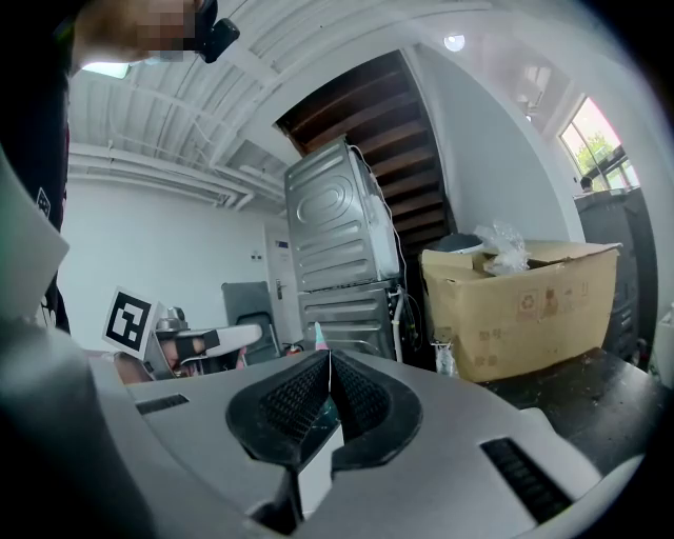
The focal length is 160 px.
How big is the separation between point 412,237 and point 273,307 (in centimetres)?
226.7

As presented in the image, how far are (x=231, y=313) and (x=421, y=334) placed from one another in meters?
1.894

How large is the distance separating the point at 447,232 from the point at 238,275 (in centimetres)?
282.1

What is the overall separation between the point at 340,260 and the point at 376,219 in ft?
0.901

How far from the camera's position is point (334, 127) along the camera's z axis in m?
1.218

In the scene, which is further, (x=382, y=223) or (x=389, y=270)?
(x=382, y=223)

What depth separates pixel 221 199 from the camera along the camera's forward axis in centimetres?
173.4

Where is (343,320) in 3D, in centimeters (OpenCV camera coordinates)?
(3.1, 25.0, 74.1)

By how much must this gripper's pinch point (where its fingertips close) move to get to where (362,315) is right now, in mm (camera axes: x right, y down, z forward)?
(121, 157, 587)

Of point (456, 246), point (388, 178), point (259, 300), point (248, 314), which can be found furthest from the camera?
point (259, 300)

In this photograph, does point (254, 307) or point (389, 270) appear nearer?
point (389, 270)

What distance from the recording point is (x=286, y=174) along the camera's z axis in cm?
93.5

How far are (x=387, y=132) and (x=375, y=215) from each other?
1140mm

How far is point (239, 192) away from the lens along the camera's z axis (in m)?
1.689

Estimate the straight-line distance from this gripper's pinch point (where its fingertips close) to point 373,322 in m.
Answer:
0.615

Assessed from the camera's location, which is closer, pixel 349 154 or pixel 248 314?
pixel 349 154

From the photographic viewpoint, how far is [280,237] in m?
2.634

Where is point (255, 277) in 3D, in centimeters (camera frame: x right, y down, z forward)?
(-117.5, 12.8, 213.7)

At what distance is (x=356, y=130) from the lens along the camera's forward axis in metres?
1.171

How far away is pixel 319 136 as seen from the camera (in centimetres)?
129.5

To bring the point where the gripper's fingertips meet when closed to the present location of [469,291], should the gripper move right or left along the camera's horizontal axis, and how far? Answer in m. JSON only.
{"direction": "right", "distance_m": 0.291}

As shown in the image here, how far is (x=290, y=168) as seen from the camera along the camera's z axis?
92.2cm

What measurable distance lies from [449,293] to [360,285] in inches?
15.87

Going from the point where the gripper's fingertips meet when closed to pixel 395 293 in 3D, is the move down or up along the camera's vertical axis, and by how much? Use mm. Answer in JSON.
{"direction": "down", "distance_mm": 60}

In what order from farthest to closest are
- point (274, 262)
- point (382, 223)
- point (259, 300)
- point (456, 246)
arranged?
point (274, 262) > point (259, 300) > point (456, 246) > point (382, 223)

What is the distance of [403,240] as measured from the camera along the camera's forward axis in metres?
2.104

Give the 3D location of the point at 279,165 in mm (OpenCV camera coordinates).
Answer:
(-758, -1351, 1816)
